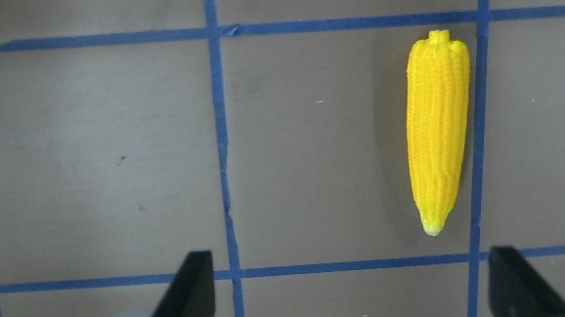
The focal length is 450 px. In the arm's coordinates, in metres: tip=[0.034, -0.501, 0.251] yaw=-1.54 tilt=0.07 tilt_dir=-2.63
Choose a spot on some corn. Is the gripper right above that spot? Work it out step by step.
Corn: pixel (437, 72)
Spot straight below the gripper: (320, 112)
Gap right in the picture ~ 0.091 m
Gap up in the picture ~ 0.040 m
Picture right, in the arm's axes = (cos(yaw), sin(yaw)) = (cos(-1.54), sin(-1.54)) = (0.031, -1.000)
Picture up, in the arm's axes = (-sin(yaw), cos(yaw)) = (1.000, 0.031)
Move = gap right * picture right + gap up * picture up = 0.091 * (0.031, -1.000) + 0.040 * (1.000, 0.031) = (0.043, -0.090) m
Goal = tip + move = (0.034, -0.501) + (0.043, -0.090) = (0.077, -0.591) m
Distance to move = sqrt(0.043**2 + (-0.090)**2) = 0.100 m
Lined up (within 0.02 m)? 0.100 >= 0.02, so no
